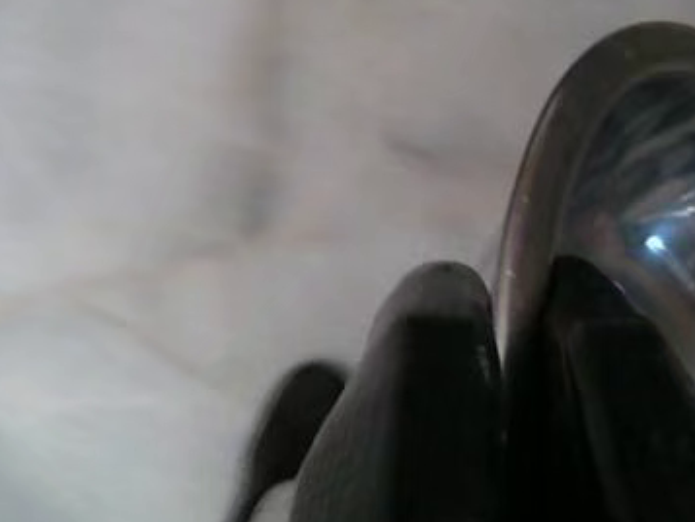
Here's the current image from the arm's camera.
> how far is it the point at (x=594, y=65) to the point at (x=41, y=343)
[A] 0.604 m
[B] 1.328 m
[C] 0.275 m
[A] 0.604 m
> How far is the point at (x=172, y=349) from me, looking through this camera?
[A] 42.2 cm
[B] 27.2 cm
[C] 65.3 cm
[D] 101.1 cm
[C] 65.3 cm
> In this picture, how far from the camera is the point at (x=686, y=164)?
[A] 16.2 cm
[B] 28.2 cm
[A] 16.2 cm
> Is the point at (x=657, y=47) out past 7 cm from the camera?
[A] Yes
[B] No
[A] Yes
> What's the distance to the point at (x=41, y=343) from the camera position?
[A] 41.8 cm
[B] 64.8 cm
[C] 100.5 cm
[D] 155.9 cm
[B] 64.8 cm
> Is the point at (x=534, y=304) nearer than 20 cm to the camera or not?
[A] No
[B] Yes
[B] Yes
